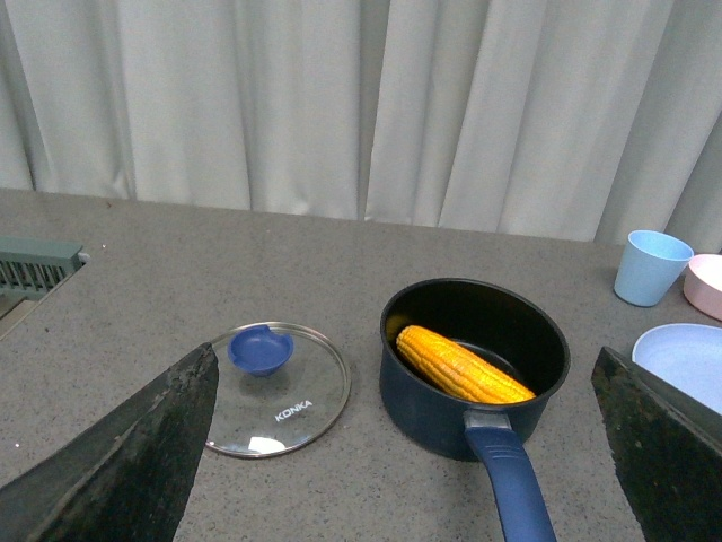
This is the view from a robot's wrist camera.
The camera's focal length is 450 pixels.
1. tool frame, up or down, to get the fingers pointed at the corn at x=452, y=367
down
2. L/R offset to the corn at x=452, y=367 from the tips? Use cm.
7.2 to the right
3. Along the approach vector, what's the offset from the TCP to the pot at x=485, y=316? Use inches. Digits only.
12.4
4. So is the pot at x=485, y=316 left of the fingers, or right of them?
right
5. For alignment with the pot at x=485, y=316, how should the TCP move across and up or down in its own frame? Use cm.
12.3 to the right; 20.9 down
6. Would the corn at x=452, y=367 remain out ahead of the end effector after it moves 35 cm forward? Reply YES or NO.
NO
